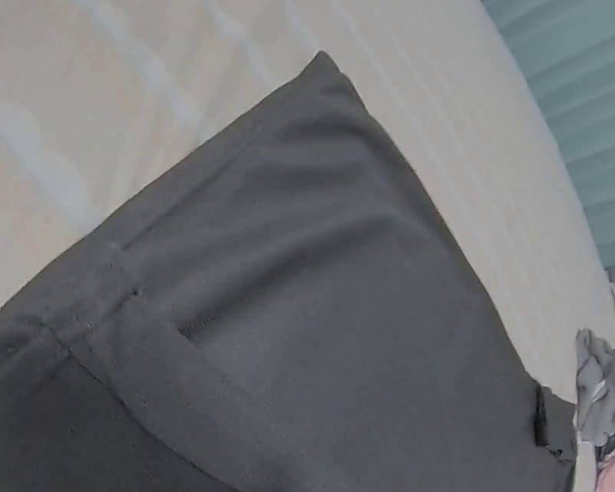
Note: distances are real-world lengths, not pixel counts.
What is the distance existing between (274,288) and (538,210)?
646 mm

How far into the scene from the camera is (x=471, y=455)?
0.276 meters

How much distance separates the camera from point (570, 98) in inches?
53.83

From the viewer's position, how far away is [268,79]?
0.811ft

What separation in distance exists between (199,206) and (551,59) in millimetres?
1655

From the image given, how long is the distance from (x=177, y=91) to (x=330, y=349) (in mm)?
153

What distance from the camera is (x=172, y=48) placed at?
0.657 feet

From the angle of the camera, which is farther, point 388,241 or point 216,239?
point 388,241

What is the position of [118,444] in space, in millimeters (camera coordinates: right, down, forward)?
(-66, 67, 116)

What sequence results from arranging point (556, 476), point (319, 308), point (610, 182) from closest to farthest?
point (319, 308) → point (556, 476) → point (610, 182)

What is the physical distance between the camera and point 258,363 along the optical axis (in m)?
0.165

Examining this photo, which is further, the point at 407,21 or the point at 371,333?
the point at 407,21

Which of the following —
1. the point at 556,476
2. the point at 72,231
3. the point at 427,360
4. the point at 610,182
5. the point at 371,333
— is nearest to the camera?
the point at 72,231

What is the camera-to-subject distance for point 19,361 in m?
0.103

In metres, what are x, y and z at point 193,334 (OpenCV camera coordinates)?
(-0.044, 0.034, 0.148)

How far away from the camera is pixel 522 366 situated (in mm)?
396

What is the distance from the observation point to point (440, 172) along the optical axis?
38.3cm

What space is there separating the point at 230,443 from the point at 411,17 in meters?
0.544

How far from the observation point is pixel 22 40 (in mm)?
143

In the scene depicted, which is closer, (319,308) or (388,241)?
(319,308)

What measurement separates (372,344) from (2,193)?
19.8 cm

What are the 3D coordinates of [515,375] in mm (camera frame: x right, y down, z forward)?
(221, 126, 376)

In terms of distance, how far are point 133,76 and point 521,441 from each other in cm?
45.5
